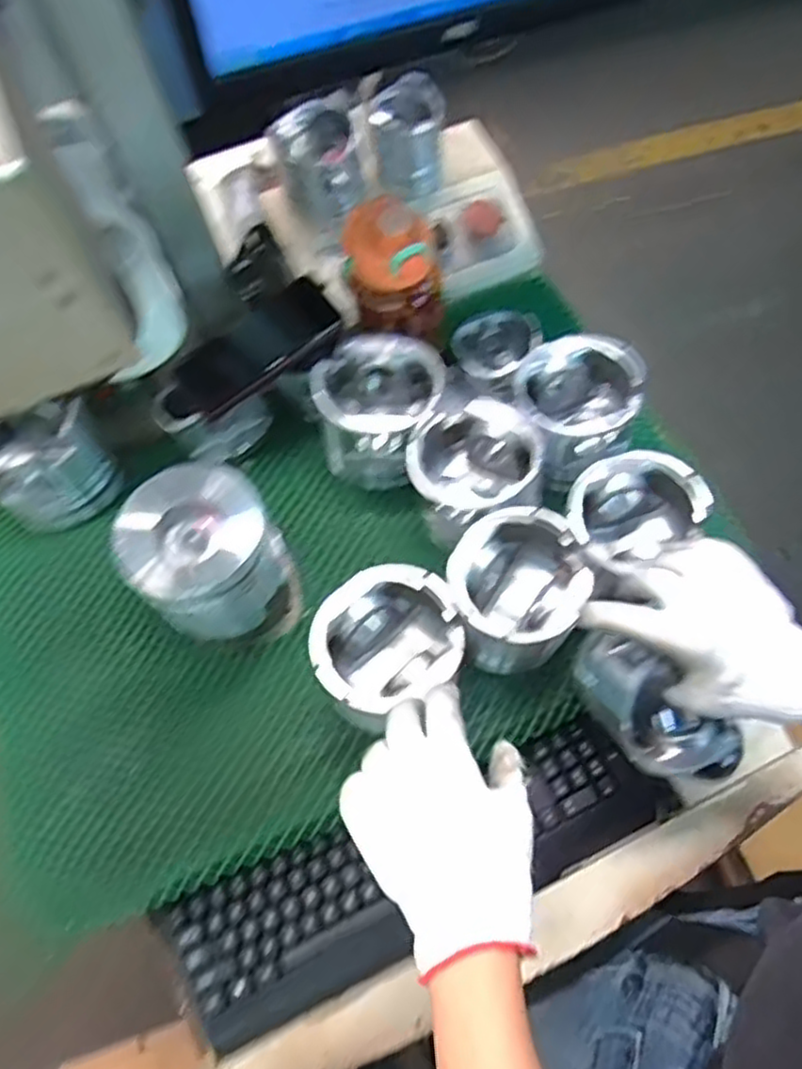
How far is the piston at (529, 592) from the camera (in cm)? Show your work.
Opposite edges: (520, 507), (520, 674)
Real span ≈ 13.9 cm
Span in pixels = 674 - 507 = 167 px
Focal length ≈ 730 px
Depth = focal length × real span / span in pixels = 730 × 13.9 / 167 = 60.8 cm
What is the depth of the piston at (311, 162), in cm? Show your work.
Opposite edges: (302, 104), (338, 233)
Real span ≈ 13.9 cm
Span in pixels = √((338 - 302)² + (233 - 104)²) = 134 px
Depth = focal length × real span / span in pixels = 730 × 13.9 / 134 = 75.7 cm
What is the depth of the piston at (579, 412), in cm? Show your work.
Opposite edges: (565, 335), (565, 489)
Real span ≈ 14.4 cm
Span in pixels = 489 - 335 = 154 px
Depth = focal length × real span / span in pixels = 730 × 14.4 / 154 = 68.3 cm
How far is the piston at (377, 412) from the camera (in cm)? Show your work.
Opposite edges: (377, 333), (377, 491)
Real span ≈ 15.0 cm
Span in pixels = 491 - 333 = 158 px
Depth = focal length × real span / span in pixels = 730 × 15.0 / 158 = 69.3 cm
